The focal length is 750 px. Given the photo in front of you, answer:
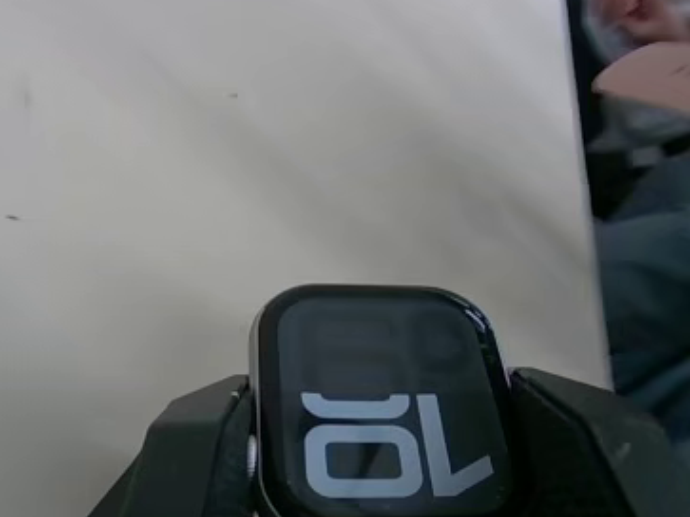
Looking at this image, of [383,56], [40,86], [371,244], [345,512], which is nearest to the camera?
[345,512]

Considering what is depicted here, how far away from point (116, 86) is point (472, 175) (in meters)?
0.151

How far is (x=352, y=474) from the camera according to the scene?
0.291 ft

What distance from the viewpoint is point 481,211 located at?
0.284 meters

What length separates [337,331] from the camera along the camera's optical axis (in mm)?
105

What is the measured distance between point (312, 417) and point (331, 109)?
169 mm

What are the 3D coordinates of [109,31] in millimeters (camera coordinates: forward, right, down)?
(194, -60, -57)

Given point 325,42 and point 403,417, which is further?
point 325,42

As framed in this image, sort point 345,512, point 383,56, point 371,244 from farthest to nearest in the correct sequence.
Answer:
point 383,56
point 371,244
point 345,512

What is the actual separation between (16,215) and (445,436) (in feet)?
0.323

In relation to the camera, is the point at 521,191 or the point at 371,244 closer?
the point at 371,244

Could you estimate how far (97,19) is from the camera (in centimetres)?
19.2

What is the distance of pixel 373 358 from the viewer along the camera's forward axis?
10.2 cm

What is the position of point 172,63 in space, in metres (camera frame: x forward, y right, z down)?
(0.204, -0.047, -0.052)

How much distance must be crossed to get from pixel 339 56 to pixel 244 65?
52 millimetres

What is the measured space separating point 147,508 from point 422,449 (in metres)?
0.038

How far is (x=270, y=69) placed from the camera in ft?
0.777

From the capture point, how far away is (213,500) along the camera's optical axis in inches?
2.72

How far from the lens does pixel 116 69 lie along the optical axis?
0.189 metres

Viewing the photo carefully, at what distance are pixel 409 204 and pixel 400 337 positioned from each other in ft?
0.487

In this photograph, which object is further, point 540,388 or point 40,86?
point 40,86

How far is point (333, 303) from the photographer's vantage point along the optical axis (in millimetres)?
108

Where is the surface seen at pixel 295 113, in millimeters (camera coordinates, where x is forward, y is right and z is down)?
(234, -15, -44)
